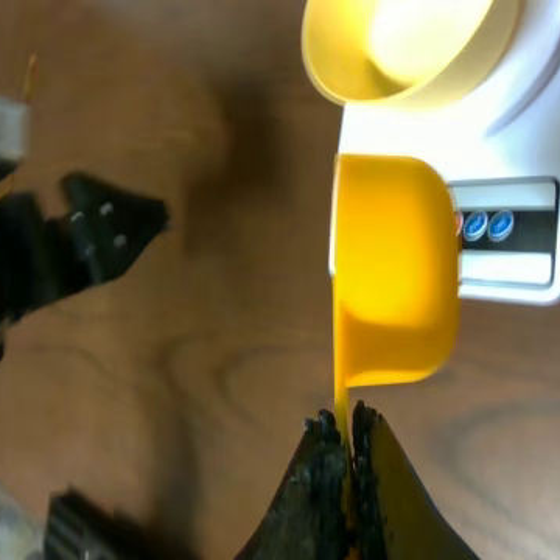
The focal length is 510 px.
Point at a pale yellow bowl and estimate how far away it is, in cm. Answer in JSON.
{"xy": [402, 53], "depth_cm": 28.8}
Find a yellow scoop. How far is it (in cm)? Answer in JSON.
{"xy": [394, 215], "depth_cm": 10.0}
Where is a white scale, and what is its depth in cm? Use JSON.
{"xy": [498, 140], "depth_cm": 26.3}
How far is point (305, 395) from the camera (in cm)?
35.6
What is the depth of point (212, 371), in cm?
42.5
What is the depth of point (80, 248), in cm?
29.2
